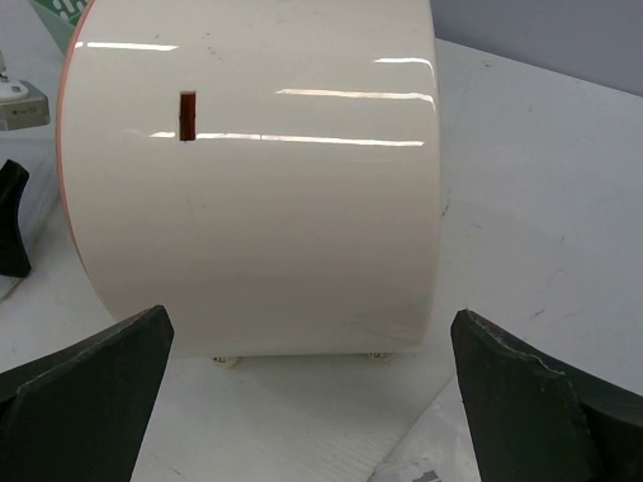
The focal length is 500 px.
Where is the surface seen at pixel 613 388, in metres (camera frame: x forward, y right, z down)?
(0.087, 0.053, 0.027)

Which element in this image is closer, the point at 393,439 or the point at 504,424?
the point at 504,424

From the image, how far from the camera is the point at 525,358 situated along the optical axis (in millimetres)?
102

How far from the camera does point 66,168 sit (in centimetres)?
21.9

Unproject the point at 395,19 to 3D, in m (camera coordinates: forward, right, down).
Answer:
(0.224, 0.033, -0.098)

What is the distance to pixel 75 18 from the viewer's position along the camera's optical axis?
23.65 inches

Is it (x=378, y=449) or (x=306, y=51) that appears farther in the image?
(x=378, y=449)

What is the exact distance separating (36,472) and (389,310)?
188 mm

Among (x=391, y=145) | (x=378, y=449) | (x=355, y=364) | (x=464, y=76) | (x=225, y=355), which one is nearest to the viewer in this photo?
(x=391, y=145)

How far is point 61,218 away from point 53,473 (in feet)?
1.593

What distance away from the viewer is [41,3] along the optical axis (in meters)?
0.602

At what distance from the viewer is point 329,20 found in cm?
22.7

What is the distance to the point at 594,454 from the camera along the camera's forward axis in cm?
7.0

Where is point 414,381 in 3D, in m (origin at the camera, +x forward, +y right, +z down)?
(0.379, 0.072, 0.109)

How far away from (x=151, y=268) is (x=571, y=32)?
1.650ft

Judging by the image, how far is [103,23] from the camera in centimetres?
23.7

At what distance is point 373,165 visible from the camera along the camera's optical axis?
0.698ft

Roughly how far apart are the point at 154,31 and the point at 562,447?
0.758 ft

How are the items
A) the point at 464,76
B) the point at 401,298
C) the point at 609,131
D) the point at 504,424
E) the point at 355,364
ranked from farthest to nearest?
the point at 464,76, the point at 609,131, the point at 355,364, the point at 401,298, the point at 504,424

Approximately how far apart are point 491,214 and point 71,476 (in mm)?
425

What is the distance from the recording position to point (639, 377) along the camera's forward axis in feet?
1.182

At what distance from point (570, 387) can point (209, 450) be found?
0.337 metres

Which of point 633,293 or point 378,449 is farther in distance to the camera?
point 633,293
